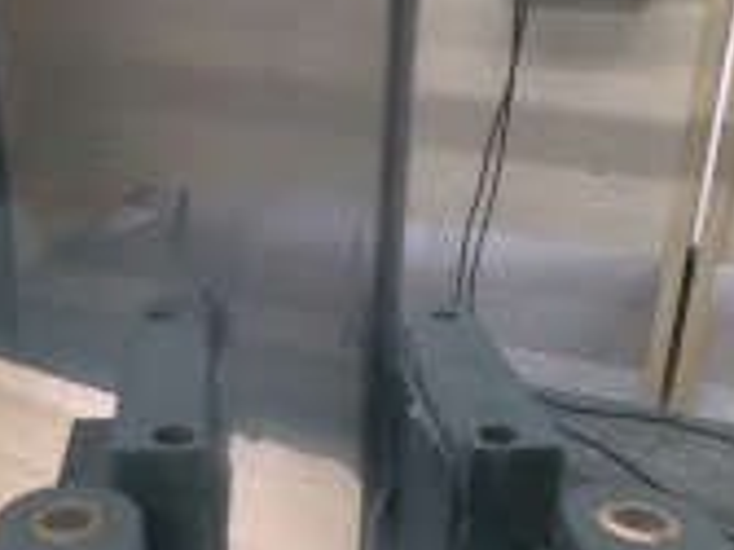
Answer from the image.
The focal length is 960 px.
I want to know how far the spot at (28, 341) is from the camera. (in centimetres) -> 13.7 centimetres.
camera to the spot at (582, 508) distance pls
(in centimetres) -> 7.5 centimetres.
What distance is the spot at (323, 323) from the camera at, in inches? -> 3.8 inches.
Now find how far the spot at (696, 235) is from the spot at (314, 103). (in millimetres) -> 1292 millimetres.
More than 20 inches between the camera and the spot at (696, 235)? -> Yes.
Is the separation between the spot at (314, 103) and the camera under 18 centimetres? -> Yes.
